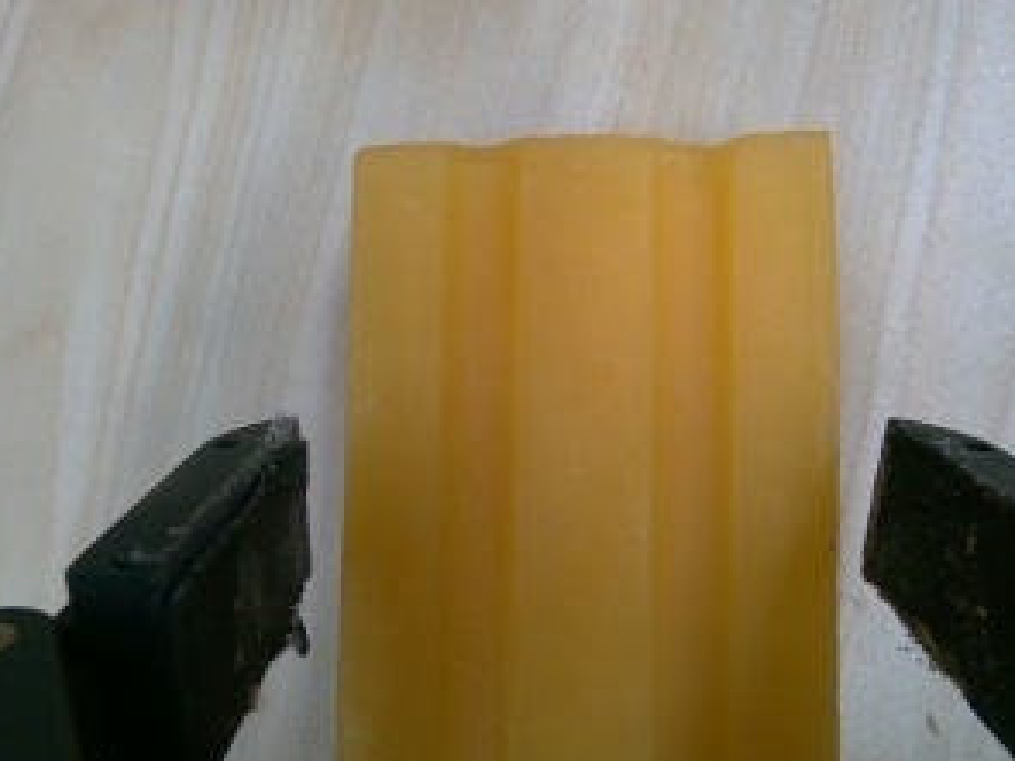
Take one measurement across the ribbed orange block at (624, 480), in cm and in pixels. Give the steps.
Real span: about 6.8 cm
Edges: (349, 480), (834, 480)
Span in pixels = 834 - 349 = 485 px
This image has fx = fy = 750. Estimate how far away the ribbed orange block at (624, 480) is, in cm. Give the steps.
Depth = focal length * real span / span in pixels = 750 * 6.8 / 485 = 10.5 cm
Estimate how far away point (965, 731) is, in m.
0.13
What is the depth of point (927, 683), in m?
0.13
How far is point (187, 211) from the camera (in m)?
0.15
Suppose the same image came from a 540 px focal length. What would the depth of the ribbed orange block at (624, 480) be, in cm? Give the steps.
Depth = focal length * real span / span in pixels = 540 * 6.8 / 485 = 7.6 cm
